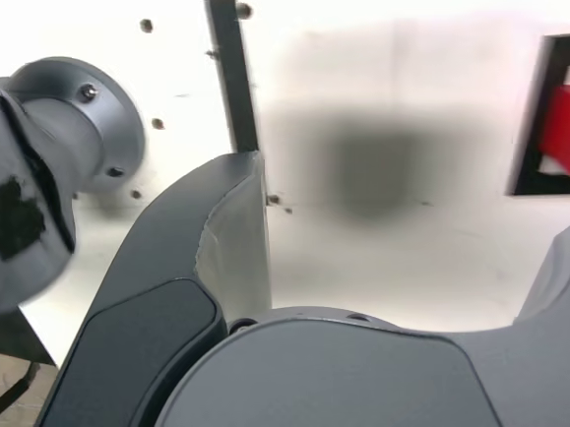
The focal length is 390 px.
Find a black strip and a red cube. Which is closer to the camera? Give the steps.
Black strip: at (232, 74), depth ≈ 25.2 cm
Red cube: at (560, 133), depth ≈ 22.6 cm
Compare the depths: 22.6 < 25.2
Closer to the camera: red cube
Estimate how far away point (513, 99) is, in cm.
23.3
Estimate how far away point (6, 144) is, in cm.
18.9
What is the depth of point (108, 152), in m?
0.277
